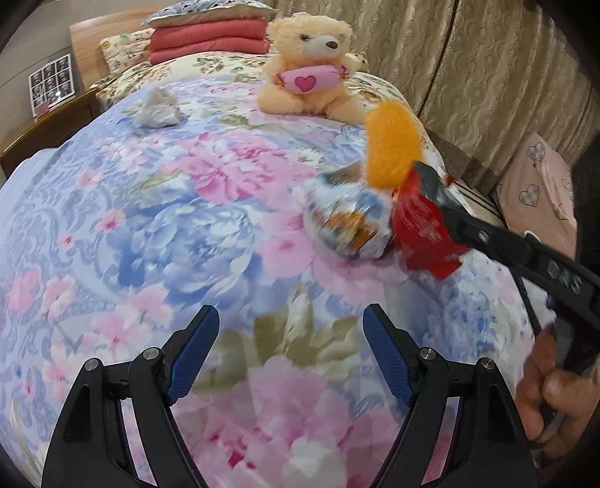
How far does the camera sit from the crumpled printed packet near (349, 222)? 16.2 cm
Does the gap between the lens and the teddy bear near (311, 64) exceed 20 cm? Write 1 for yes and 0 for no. 1
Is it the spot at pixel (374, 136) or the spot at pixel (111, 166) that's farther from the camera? The spot at pixel (111, 166)
